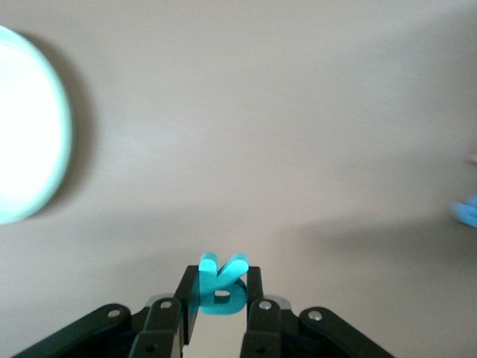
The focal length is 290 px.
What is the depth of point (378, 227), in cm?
26.0
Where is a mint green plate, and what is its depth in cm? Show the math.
Location: (30, 127)
Edges: (36, 48), (36, 212)
Size in pixels = 212 - 48 = 164 px
Actual size: about 15.8 cm
Depth = focal length * actual size / size in pixels = 290 * 15.8 / 164 = 27.9 cm
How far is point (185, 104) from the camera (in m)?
0.272
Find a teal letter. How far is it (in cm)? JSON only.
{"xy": [222, 288], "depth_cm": 14.9}
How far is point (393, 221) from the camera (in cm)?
25.7
